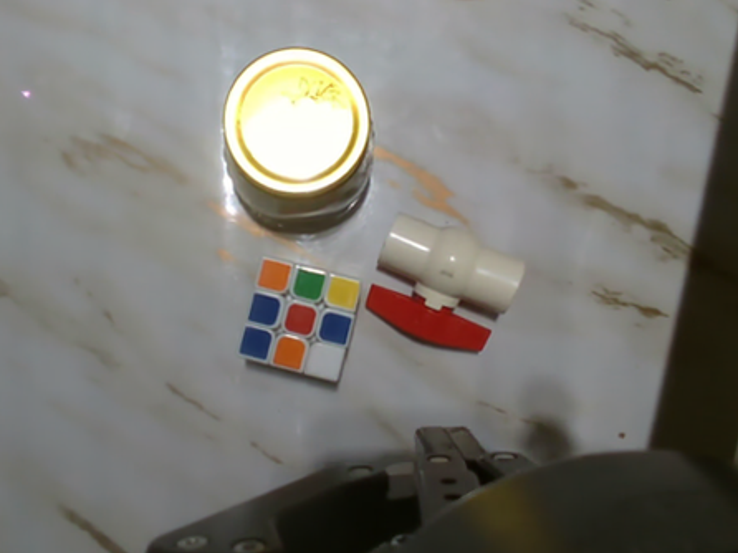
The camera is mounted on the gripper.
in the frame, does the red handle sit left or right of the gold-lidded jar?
right

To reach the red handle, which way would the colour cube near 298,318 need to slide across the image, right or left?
right

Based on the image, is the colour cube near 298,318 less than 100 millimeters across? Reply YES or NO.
YES

